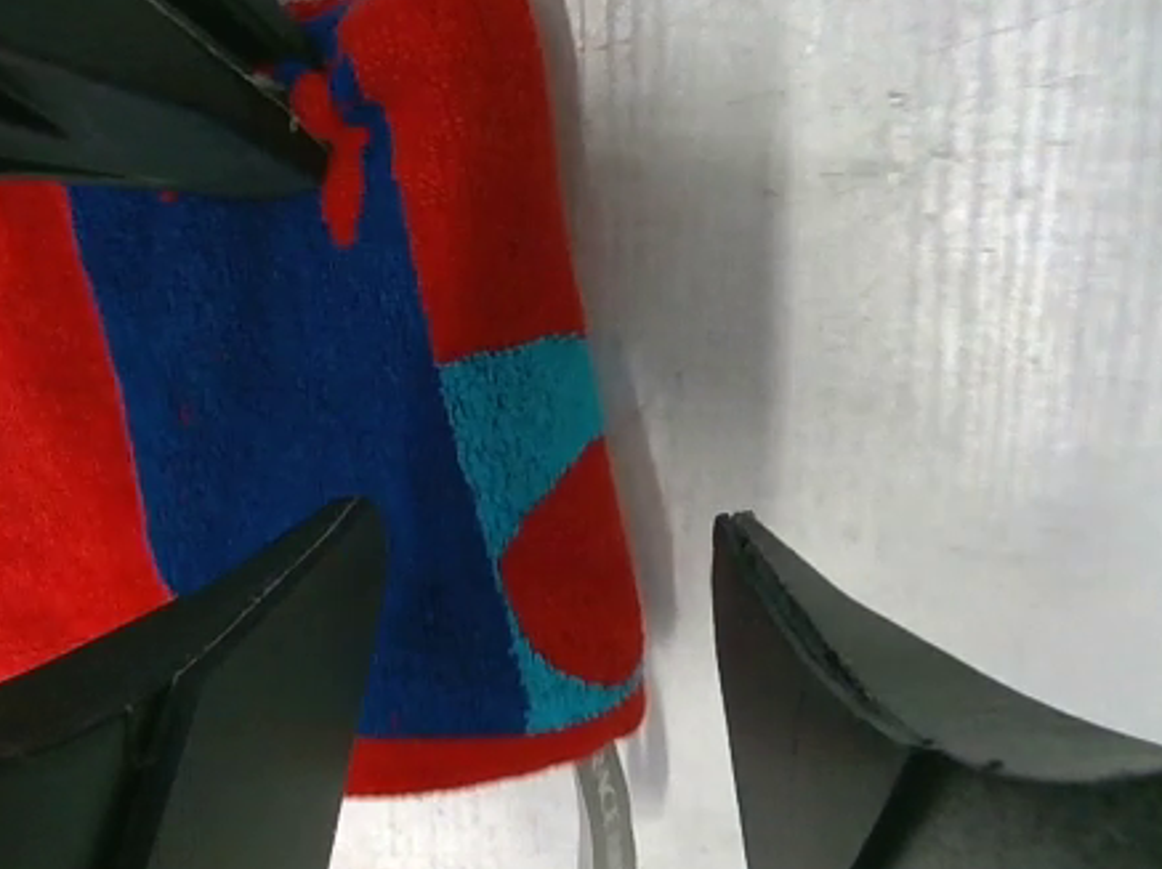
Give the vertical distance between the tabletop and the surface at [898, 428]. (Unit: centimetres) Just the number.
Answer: 0.0
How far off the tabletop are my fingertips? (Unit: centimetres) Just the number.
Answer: 4.7
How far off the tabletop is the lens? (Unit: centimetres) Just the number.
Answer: 17.6
